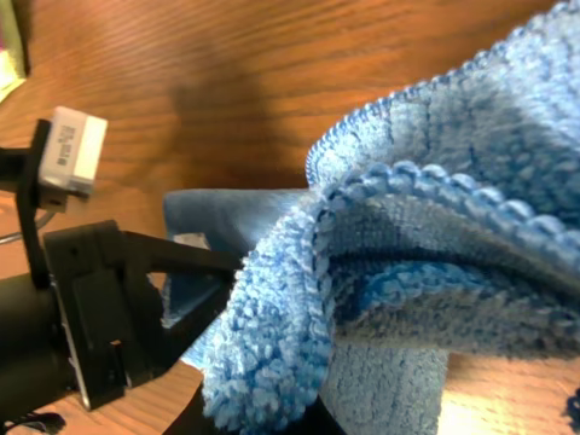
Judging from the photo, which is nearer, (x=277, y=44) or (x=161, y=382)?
(x=277, y=44)

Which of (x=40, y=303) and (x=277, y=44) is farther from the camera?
(x=277, y=44)

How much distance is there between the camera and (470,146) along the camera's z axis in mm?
120

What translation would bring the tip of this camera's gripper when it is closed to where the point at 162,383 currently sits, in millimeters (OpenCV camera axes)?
(-80, 81, 169)

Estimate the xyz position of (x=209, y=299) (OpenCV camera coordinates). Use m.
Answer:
(-0.041, 0.042, 0.198)

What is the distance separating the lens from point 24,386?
0.14 m

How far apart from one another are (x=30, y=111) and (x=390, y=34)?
1.138 feet

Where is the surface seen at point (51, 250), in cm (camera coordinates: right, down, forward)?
(-8.6, 1.2, 13.4)

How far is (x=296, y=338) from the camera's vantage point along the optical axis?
72mm

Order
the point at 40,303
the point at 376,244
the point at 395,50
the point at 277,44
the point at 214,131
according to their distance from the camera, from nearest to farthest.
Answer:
the point at 376,244
the point at 40,303
the point at 395,50
the point at 277,44
the point at 214,131

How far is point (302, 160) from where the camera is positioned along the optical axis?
0.21 metres

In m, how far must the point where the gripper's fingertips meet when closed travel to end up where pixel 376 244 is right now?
0.04

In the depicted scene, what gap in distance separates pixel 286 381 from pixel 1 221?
1.450 ft

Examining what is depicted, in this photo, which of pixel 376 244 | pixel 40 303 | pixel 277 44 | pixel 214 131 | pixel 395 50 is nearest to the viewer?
pixel 376 244

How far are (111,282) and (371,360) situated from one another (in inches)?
3.86

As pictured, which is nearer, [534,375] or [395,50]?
[534,375]

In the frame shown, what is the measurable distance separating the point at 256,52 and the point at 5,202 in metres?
0.33

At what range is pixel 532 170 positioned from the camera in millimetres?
112

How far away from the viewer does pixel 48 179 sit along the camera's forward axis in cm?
15.8

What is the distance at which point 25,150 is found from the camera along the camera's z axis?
0.17 metres

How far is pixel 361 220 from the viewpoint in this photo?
4.00 inches

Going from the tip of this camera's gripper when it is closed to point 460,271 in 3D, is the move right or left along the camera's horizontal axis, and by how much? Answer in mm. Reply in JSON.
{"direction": "right", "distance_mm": 54}

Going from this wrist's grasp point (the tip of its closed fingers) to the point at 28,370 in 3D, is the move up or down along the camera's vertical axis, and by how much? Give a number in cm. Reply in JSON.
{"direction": "down", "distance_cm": 2.2}

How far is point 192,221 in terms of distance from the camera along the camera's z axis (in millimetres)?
228

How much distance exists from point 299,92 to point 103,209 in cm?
18.7

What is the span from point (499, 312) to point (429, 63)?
121mm

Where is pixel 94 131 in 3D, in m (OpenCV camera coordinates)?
(-0.091, -0.040, 0.175)
